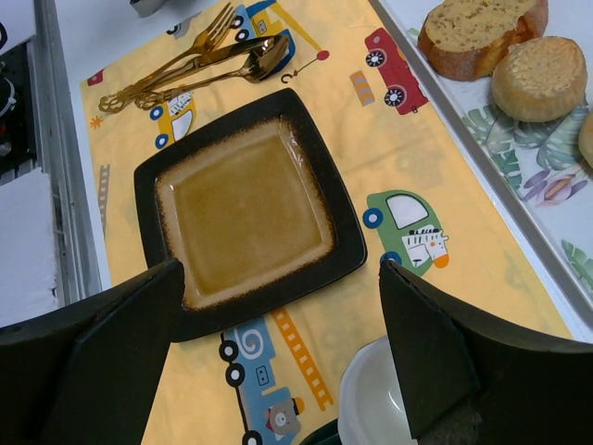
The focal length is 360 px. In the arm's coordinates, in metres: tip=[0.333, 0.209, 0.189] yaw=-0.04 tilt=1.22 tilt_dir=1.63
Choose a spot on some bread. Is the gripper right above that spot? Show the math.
Bread: at (540, 79)
Where the gripper would land: (340, 309)
Error right in the picture ≈ 0.163 m
Error up in the picture ≈ 0.162 m
Picture right, in the arm's axes = (cos(yaw), sin(yaw)) = (cos(-0.04), sin(-0.04)) = (0.999, -0.040)
Picture up, in the arm's axes = (-sin(yaw), cos(yaw)) = (0.040, 0.999)
Move = error right × picture right + error up × picture up = 0.163 × (0.999, -0.040) + 0.162 × (0.040, 0.999) = (0.169, 0.155) m
New position = tip + move = (0.333, 0.209) + (0.169, 0.155) = (0.502, 0.364) m
Length of the move = √(0.169² + 0.155²) = 0.229 m
Lined up (within 0.02 m)? 0.229 ≥ 0.02, so no
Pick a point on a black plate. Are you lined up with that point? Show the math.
Black plate: at (346, 255)
Where the gripper would land: (340, 309)
Error right in the picture ≈ 0.009 m
Error up in the picture ≈ 0.040 m
Picture right, in the arm's axes = (cos(yaw), sin(yaw)) = (cos(-0.04), sin(-0.04)) = (0.999, -0.040)
Picture up, in the arm's axes = (-sin(yaw), cos(yaw)) = (0.040, 0.999)
Move = error right × picture right + error up × picture up = 0.009 × (0.999, -0.040) + 0.040 × (0.040, 0.999) = (0.011, 0.040) m
New position = tip + move = (0.333, 0.209) + (0.011, 0.040) = (0.344, 0.249) m
Length of the move = √(0.011² + 0.040²) = 0.041 m
Lined up (within 0.02 m)? 0.041 ≥ 0.02, so no
